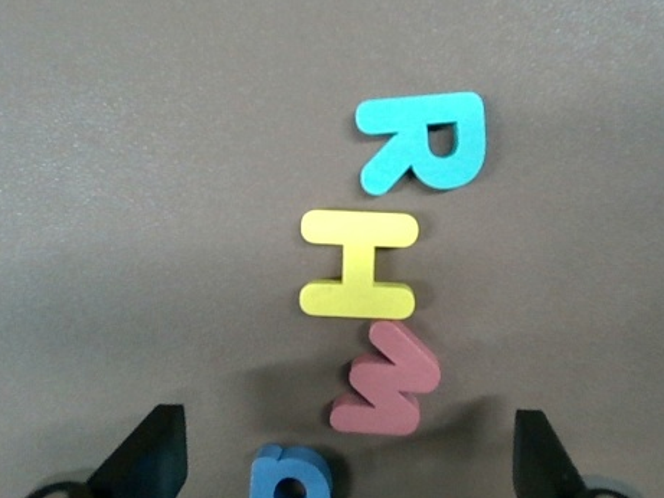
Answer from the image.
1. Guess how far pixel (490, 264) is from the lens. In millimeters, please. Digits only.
157
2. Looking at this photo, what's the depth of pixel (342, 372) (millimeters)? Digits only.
168
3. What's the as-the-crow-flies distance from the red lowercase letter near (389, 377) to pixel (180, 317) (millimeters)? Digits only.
64
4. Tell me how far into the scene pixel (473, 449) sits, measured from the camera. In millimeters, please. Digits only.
167
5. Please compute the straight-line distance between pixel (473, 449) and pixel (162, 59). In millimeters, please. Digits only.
145
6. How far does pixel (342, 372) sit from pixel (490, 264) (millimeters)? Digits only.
54
